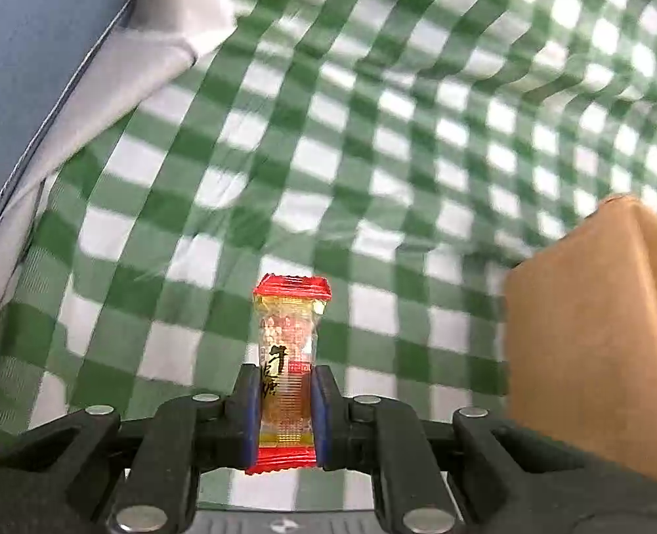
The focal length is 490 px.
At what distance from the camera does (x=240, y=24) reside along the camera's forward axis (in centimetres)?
39.6

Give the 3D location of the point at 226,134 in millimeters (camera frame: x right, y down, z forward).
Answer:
(-71, -94, 331)

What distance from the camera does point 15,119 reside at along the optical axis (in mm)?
197

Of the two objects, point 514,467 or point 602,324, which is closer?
point 514,467

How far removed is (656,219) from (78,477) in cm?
36.7

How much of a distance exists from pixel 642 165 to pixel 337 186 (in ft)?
1.472

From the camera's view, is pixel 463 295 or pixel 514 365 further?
pixel 463 295

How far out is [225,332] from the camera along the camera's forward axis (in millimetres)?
262

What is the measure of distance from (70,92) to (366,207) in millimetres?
219

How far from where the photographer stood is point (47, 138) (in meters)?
0.244

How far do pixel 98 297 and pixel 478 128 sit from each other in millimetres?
396

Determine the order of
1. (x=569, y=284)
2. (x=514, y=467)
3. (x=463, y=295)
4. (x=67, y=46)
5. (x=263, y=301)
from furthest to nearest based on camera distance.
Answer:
(x=463, y=295) → (x=569, y=284) → (x=67, y=46) → (x=263, y=301) → (x=514, y=467)

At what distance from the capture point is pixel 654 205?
1.734 ft

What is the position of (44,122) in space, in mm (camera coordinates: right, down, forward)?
(-164, -85, 241)

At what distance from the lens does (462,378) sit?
31.9 centimetres

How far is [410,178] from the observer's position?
1.276 feet

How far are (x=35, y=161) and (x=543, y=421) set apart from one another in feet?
1.128

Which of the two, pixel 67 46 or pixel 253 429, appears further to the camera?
pixel 67 46

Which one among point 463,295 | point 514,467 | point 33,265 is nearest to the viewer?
point 514,467

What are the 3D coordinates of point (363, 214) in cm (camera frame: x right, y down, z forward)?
(2.5, -3.7, 34.5)

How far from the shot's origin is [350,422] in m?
0.103

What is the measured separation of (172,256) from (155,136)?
0.093 m

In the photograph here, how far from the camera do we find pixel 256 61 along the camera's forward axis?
37.3 cm
